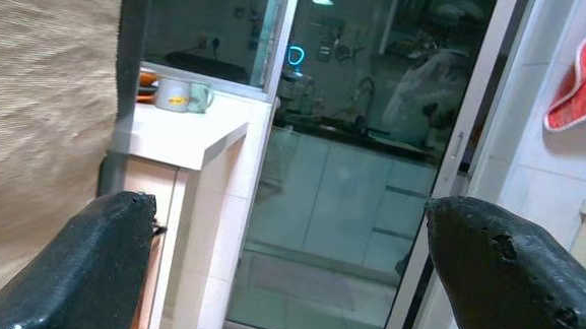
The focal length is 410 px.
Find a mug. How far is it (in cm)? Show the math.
Position in the image: (173, 94)
Opposite edges: (158, 91), (189, 98)
Apparent size = sqrt((189 - 158)^2 + (98 - 91)^2) = 32 px
Real size ≈ 7.3 cm
Depth = focal length * real size / apparent size = 410 * 7.3 / 32 = 93.5 cm
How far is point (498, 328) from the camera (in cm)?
7.3
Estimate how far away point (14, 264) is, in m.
0.306
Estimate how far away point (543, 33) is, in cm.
102.3
